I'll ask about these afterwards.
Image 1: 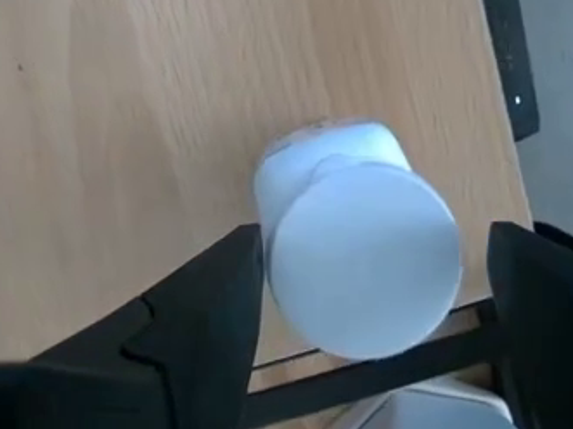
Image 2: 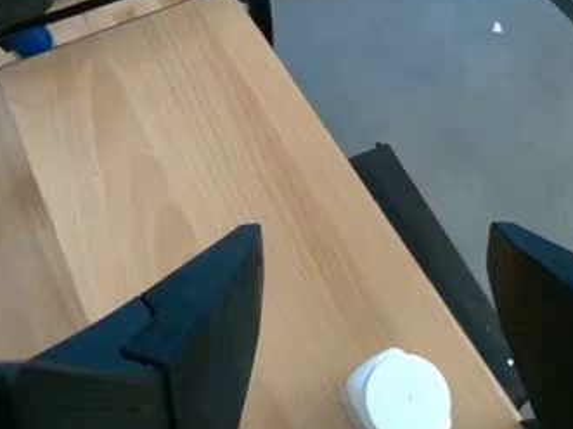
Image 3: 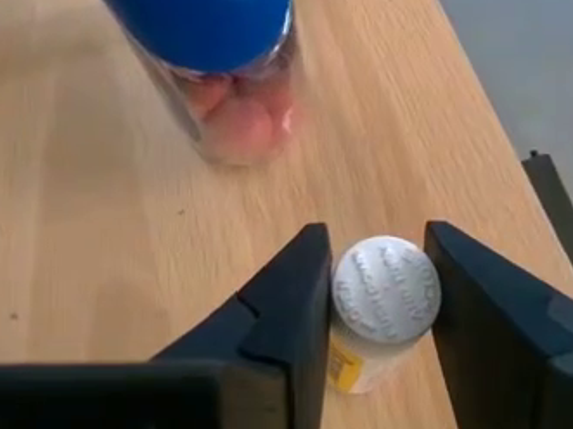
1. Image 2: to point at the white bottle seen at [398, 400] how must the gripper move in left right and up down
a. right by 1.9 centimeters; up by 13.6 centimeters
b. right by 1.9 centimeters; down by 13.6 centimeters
b. right by 1.9 centimeters; down by 13.6 centimeters
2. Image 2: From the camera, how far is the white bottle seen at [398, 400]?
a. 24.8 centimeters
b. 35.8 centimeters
a. 24.8 centimeters
